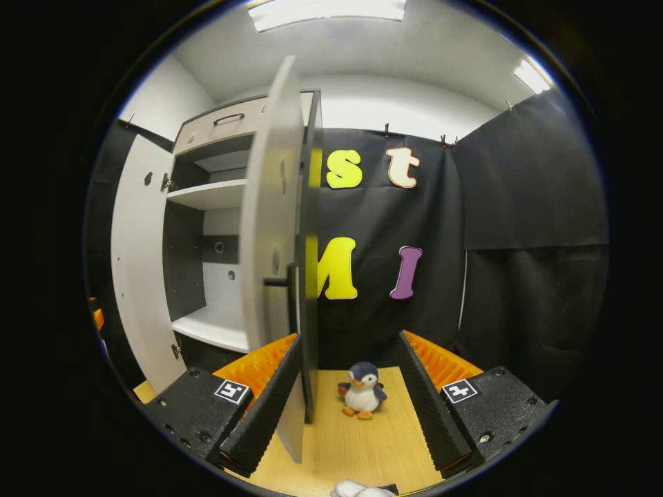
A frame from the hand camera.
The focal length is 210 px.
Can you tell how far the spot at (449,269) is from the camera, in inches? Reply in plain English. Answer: The z-distance from the camera to the spot at (449,269) is 36.3 in.
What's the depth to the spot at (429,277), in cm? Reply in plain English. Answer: The distance from the camera to the spot at (429,277) is 93.2 cm.
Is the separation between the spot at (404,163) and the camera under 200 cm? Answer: yes
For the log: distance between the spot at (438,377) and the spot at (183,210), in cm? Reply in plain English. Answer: The real-world distance between the spot at (438,377) and the spot at (183,210) is approximately 85.1 cm.
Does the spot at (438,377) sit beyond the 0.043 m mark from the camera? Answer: yes
